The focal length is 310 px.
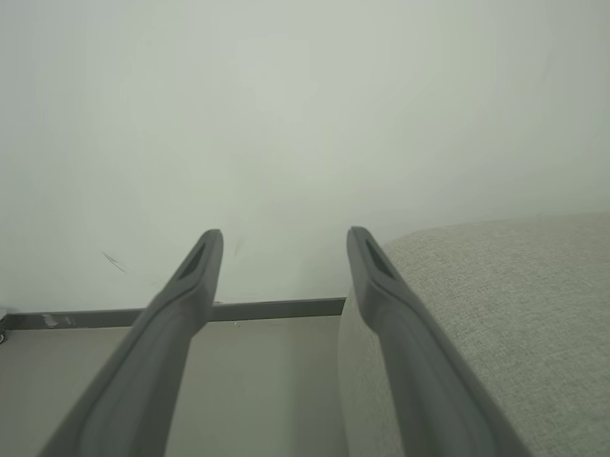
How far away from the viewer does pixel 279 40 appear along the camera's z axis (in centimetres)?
49.1

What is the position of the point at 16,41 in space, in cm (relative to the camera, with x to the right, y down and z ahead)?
(-45.1, -29.7, 46.1)

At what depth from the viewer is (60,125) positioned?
1.701 ft

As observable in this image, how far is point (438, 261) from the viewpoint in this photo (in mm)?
307

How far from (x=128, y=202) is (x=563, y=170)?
2.616 ft

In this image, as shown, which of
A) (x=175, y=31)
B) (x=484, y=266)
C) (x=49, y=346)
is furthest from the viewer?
(x=49, y=346)

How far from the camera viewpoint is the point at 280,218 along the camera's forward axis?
0.627 meters

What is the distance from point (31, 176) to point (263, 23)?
50.2 centimetres

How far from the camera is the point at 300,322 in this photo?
740mm

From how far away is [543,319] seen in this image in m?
0.227

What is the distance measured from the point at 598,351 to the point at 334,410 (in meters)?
0.448

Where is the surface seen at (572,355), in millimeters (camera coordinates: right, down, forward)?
(162, 77, 200)

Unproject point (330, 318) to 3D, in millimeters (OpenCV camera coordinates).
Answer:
(61, 215, 749)

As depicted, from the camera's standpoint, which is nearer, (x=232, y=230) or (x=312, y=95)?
(x=312, y=95)

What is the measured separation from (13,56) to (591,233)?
0.799m

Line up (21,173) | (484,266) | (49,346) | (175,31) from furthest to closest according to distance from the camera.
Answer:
(49,346)
(21,173)
(175,31)
(484,266)

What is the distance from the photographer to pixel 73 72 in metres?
0.486

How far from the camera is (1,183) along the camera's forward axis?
55.1cm

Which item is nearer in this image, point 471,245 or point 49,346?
point 471,245

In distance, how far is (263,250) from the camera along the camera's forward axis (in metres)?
0.657

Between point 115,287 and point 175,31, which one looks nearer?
point 175,31

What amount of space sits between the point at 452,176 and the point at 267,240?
1.182 feet

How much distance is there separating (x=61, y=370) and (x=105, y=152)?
470 mm
